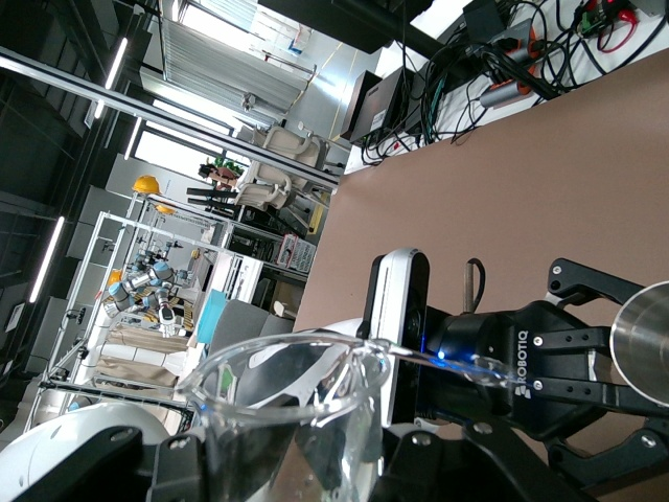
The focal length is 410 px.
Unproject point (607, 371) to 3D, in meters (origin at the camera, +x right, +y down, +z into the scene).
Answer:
(0.144, 0.063, 0.212)

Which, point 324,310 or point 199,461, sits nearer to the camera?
point 199,461

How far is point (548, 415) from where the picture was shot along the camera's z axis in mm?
228

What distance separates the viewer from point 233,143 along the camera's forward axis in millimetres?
1288

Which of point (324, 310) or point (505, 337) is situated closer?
point (505, 337)

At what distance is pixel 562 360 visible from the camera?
0.227 metres

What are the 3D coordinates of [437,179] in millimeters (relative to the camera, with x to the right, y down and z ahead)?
(211, -154, 849)

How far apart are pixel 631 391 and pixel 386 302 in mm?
138

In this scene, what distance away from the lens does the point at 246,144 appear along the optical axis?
130.2cm

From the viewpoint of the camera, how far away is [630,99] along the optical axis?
1.613 feet

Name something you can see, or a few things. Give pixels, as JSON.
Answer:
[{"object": "glass cup", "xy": [295, 411]}]

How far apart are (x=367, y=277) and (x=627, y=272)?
62.7 centimetres

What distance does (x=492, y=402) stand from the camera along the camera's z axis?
241 mm

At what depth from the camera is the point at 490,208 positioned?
0.670 meters

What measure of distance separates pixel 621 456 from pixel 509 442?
0.146m

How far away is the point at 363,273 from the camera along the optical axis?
1.041 meters

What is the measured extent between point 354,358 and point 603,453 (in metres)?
0.151

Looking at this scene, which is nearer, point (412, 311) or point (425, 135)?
point (412, 311)
